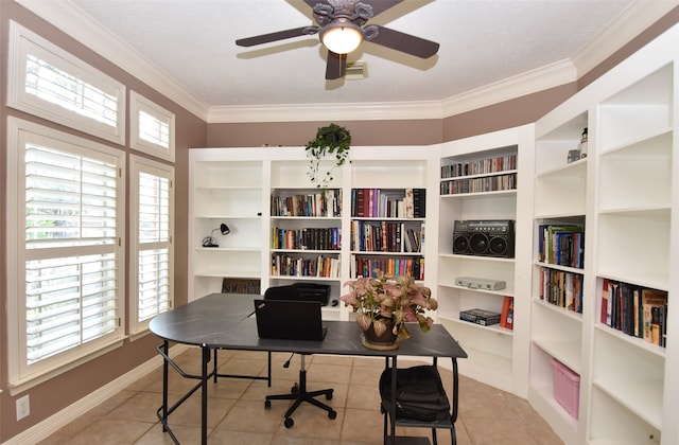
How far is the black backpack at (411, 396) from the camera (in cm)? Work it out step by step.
Edges: (379, 393), (446, 393)
True size ≈ 34.0 cm
Apparent size = 446 - 379 = 67 px
Focal length ≈ 330 px
Distance = focal length · true size / apparent size = 330 · 34.0 / 67 = 167.5 cm
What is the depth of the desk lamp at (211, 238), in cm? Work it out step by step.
Edges: (203, 247), (227, 224)
True size ≈ 39.0 cm
Apparent size = √((227 - 203)² + (247 - 224)²) = 33 px
Distance = focal length · true size / apparent size = 330 · 39.0 / 33 = 390.0 cm
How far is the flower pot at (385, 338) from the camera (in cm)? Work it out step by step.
Edges: (361, 340), (399, 340)
True size ≈ 19.1 cm
Apparent size = 399 - 361 = 38 px
Distance = focal length · true size / apparent size = 330 · 19.1 / 38 = 165.9 cm
